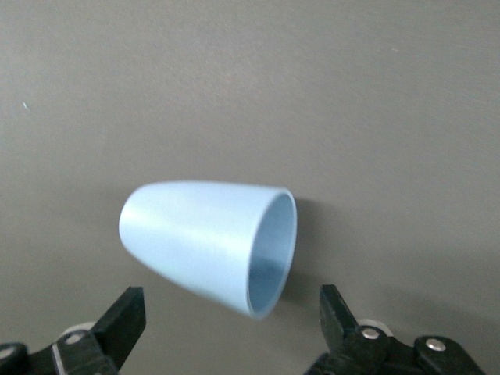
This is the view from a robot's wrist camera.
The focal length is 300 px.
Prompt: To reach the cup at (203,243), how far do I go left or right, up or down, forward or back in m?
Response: 0.016 to the left, 0.034 up, 0.001 forward

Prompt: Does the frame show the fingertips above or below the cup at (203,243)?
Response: below

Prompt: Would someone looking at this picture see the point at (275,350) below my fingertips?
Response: yes

